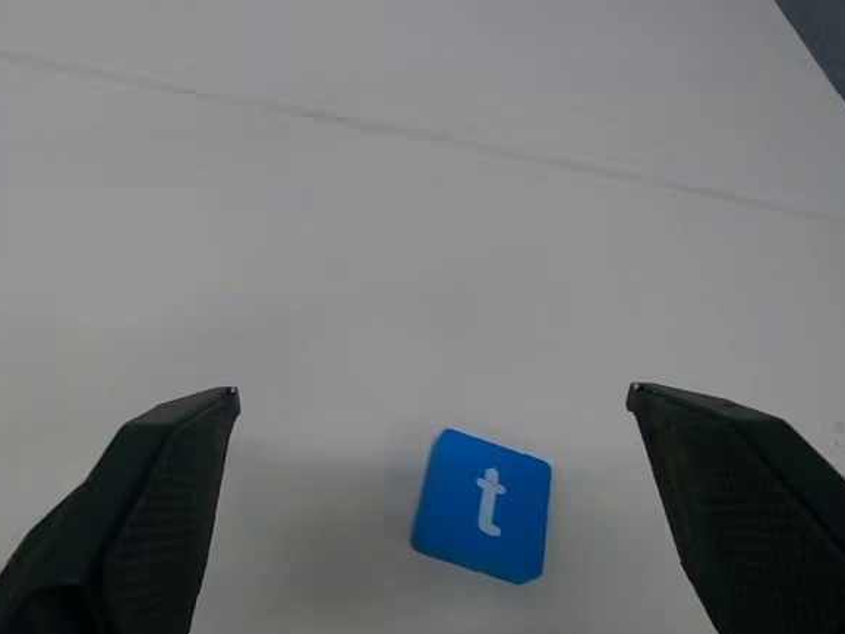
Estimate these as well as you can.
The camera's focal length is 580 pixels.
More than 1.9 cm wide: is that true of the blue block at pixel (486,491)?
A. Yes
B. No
A.

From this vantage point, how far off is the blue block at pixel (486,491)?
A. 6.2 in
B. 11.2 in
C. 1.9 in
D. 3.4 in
A.

